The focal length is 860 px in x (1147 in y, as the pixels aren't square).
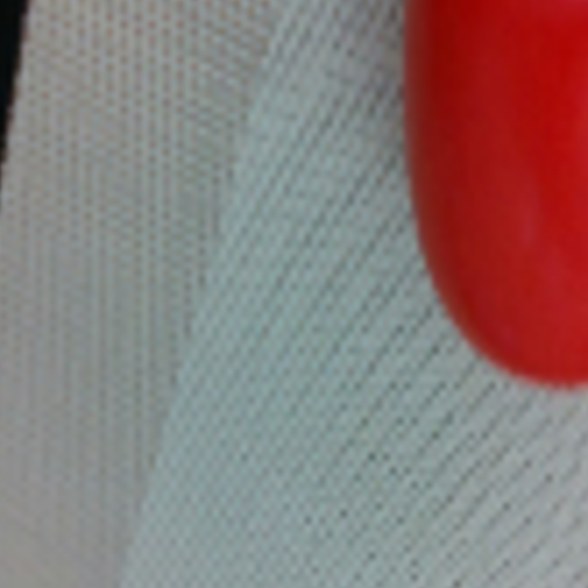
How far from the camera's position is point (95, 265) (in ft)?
0.619

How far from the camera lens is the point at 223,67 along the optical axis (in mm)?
175

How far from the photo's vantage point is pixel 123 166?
182mm

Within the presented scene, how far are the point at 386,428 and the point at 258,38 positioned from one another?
0.068m

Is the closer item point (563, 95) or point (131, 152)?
point (563, 95)

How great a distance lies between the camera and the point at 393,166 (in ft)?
0.573

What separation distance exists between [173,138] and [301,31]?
31mm

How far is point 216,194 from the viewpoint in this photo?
0.182 m

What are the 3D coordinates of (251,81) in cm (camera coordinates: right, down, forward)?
(-0.8, -3.2, 17.4)

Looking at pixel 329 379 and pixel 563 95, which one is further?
pixel 329 379

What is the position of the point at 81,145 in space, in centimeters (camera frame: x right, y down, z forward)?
(-4.4, -2.3, 18.2)

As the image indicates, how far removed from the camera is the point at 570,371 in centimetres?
13.9

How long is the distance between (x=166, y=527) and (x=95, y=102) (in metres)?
0.075

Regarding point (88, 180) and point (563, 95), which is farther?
point (88, 180)

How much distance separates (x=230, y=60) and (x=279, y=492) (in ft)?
0.240

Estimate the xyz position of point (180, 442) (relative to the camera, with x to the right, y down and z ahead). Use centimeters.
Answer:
(-2.6, 2.6, 19.7)

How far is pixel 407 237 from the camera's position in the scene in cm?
17.7

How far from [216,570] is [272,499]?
2.0cm

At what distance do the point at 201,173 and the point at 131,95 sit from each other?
0.018 metres

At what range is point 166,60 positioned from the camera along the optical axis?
0.175 metres

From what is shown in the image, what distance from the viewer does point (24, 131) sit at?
18.2cm
